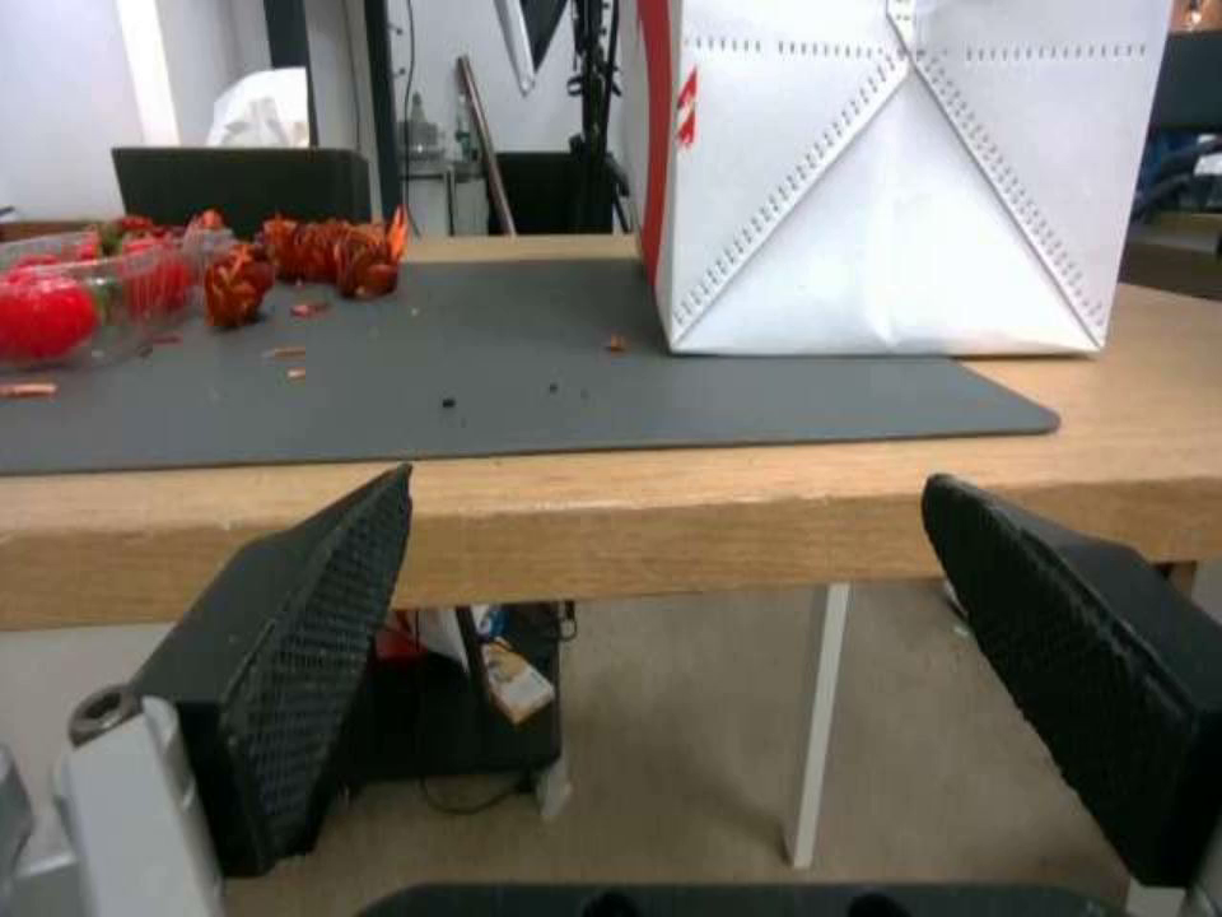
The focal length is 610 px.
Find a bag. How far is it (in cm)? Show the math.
Location: (892, 191)
Opposite edges: (667, 177), (1136, 177)
Size in the image = 1136 − 667 = 469 px
True size ≈ 20.0 cm
Depth = focal length × true size / size in the image = 610 × 20.0 / 469 = 26.0 cm
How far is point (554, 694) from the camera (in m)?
1.193
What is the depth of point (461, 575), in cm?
16.1
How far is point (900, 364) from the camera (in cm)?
25.8
